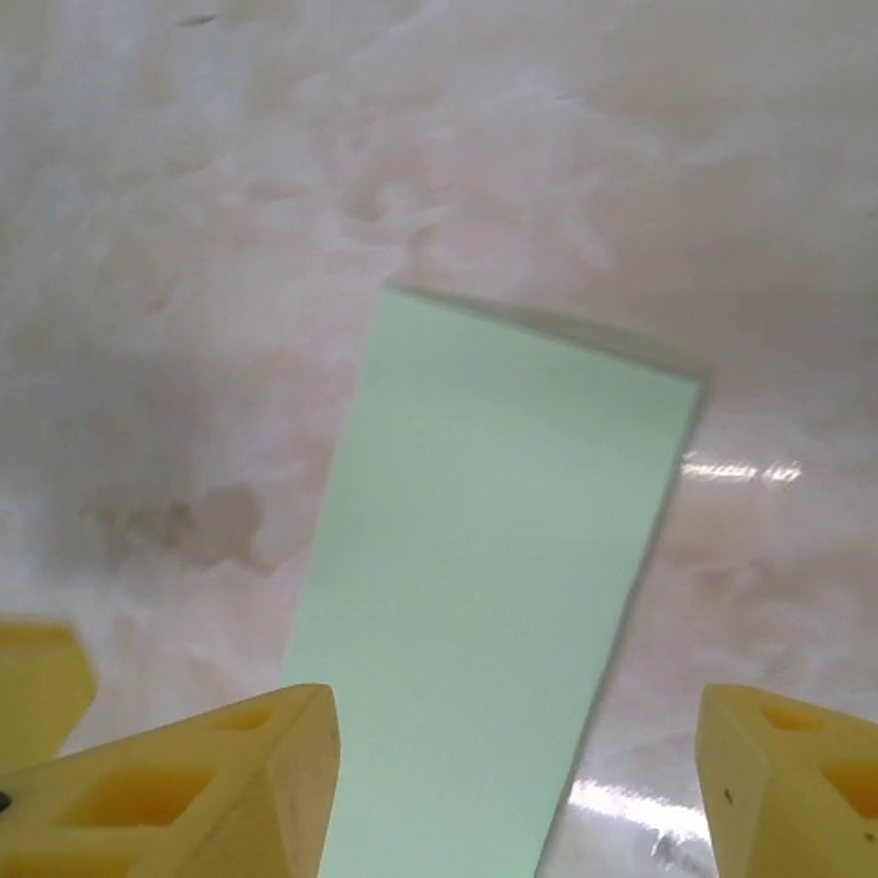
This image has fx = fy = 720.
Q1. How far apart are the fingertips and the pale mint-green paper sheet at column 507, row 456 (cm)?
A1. About 9.9 cm

